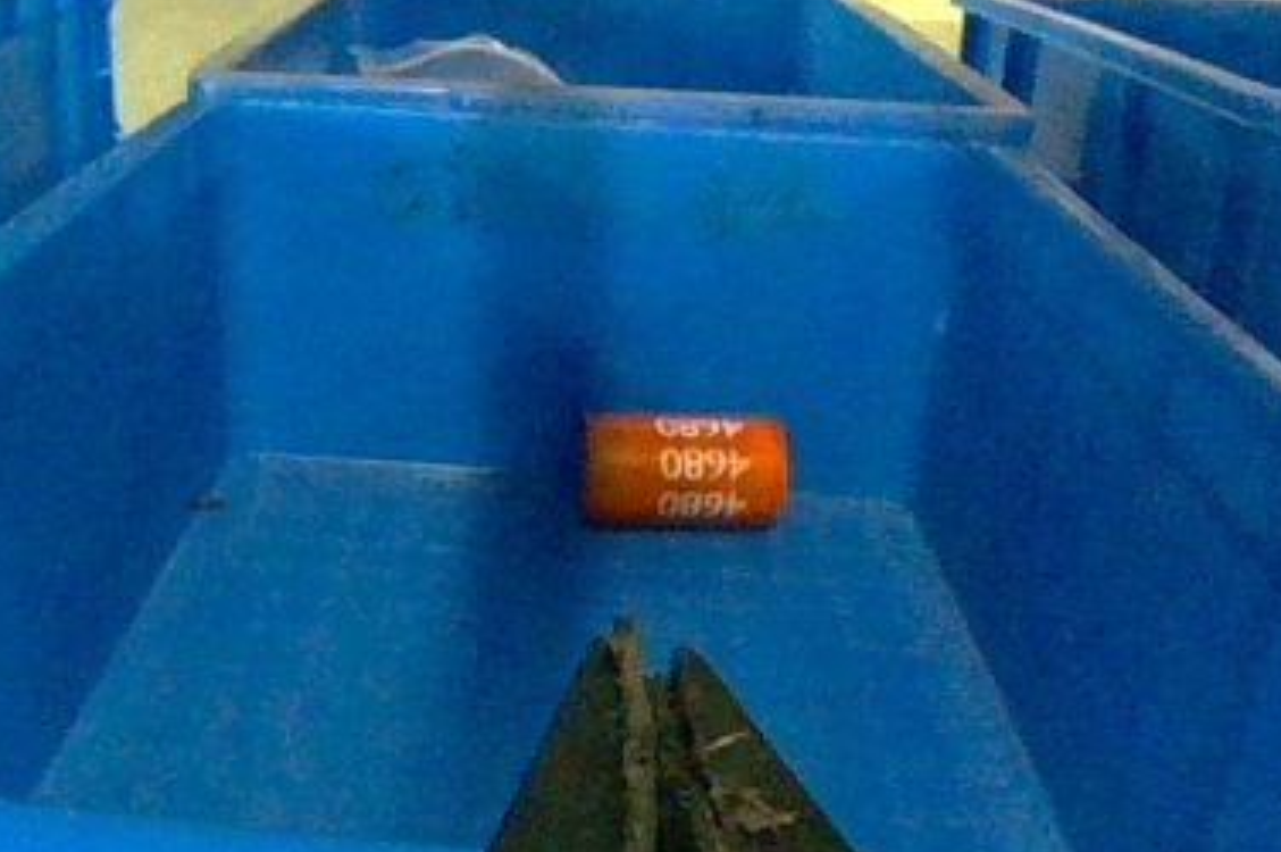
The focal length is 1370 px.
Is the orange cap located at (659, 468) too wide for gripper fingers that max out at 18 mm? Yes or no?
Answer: yes
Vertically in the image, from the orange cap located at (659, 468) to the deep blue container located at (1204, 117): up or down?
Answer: up
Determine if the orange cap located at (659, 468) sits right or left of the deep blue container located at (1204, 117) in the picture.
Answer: left
